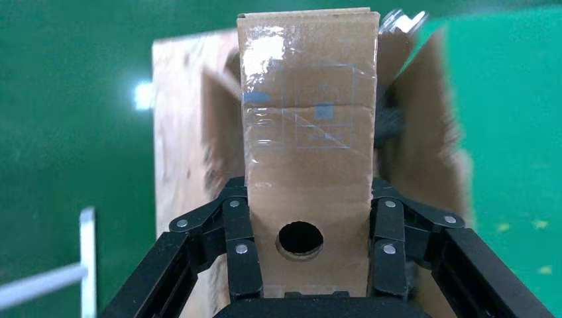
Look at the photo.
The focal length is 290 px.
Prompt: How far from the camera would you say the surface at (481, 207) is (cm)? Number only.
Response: 51.3

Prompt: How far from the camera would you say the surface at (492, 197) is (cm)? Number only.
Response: 51.0

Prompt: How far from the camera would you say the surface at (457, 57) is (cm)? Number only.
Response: 53.0

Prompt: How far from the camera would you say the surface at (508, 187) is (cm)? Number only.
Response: 50.6

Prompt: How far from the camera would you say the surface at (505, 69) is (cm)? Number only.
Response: 51.7

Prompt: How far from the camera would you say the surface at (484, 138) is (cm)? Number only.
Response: 51.5

